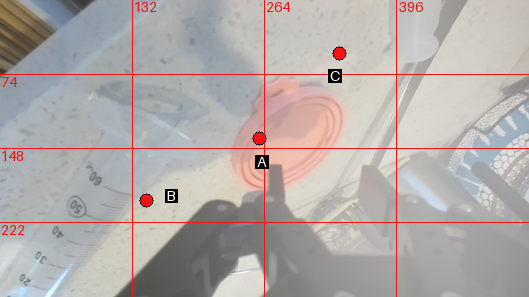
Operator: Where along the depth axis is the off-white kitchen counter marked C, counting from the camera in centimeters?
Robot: 19.9 centimetres.
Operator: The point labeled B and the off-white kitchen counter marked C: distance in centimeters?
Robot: 15.7 centimetres.
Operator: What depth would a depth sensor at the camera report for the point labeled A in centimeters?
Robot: 20.7 centimetres.
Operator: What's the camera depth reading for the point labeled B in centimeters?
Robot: 19.3 centimetres.
